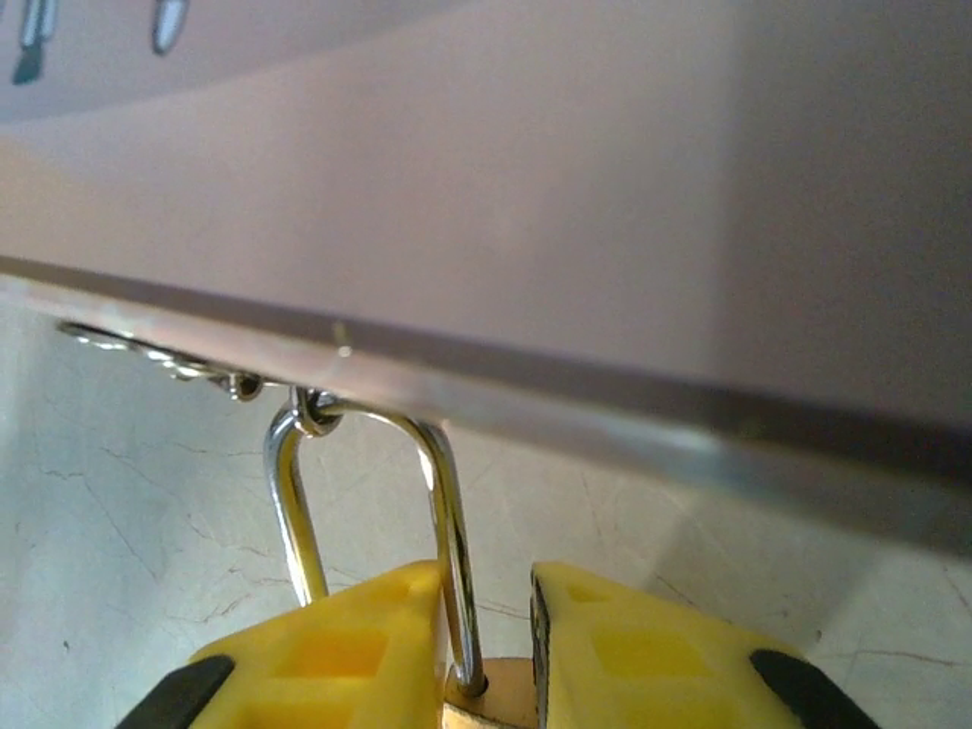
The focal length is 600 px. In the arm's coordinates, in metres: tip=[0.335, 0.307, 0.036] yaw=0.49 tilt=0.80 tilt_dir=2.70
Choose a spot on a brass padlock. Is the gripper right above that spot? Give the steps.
Brass padlock: pixel (494, 705)
Where the gripper would land: (553, 568)
Gap right in the image: about 0.000 m
Gap up in the image: about -0.017 m
Image right, in the arm's axes = (cos(yaw), sin(yaw)) = (cos(0.49), sin(0.49)) = (0.882, 0.471)
Image up, in the arm's axes = (-sin(yaw), cos(yaw)) = (-0.471, 0.882)
Move = gap right * image right + gap up * image up = 0.000 * (0.882, 0.471) + (-0.017) * (-0.471, 0.882) = (0.008, -0.015) m
New position = tip + move = (0.335, 0.307) + (0.008, -0.015) = (0.343, 0.292) m
Length of the move = sqrt(0.008^2 + (-0.015)^2) = 0.017 m
Lined up (within 0.02 m)? 0.017 < 0.02, so yes
